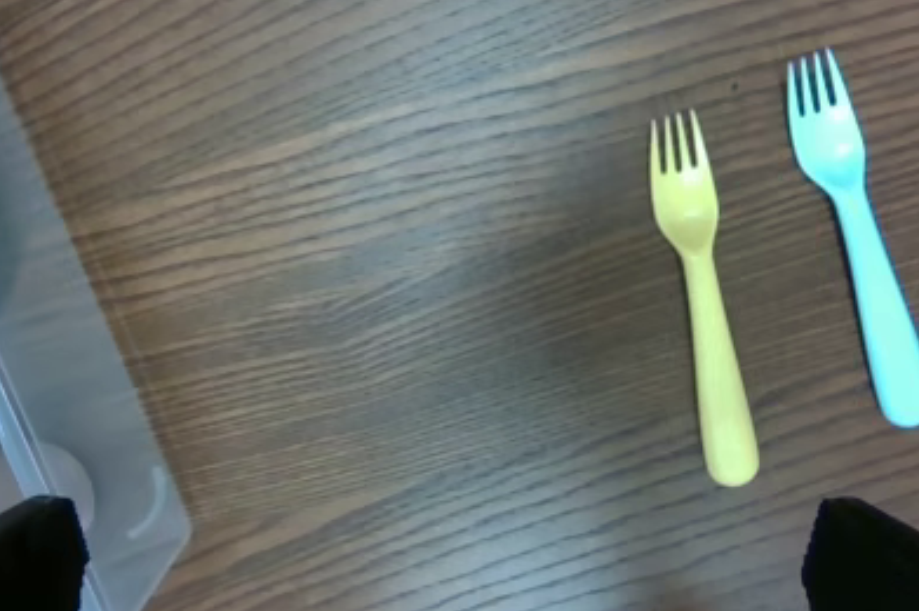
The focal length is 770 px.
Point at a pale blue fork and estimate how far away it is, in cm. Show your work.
Pixel: (823, 116)
Edges: (803, 56), (911, 426)
Apparent size = √((911 - 803)² + (426 - 56)²) = 385 px
True size ≈ 15.7 cm
Depth = focal length × true size / apparent size = 770 × 15.7 / 385 = 31.4 cm
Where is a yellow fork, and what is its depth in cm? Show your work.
Pixel: (687, 207)
Edges: (667, 118), (743, 482)
Apparent size = √((743 - 667)² + (482 - 118)²) = 372 px
True size ≈ 15.7 cm
Depth = focal length × true size / apparent size = 770 × 15.7 / 372 = 32.5 cm
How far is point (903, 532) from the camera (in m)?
0.080
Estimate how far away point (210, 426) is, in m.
0.358
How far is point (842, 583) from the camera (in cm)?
8.7
